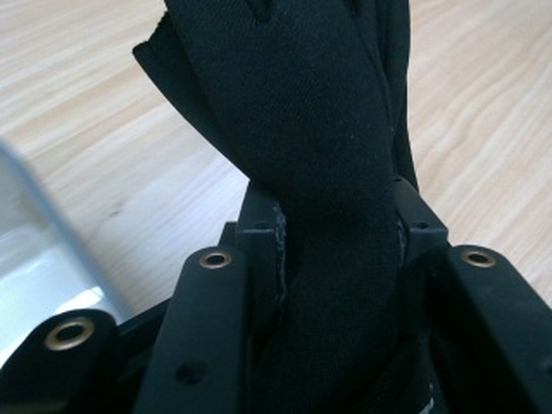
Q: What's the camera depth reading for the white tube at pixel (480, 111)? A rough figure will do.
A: No white tube in view, so I can't say.
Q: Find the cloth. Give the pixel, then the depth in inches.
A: (321, 173), 3 inches
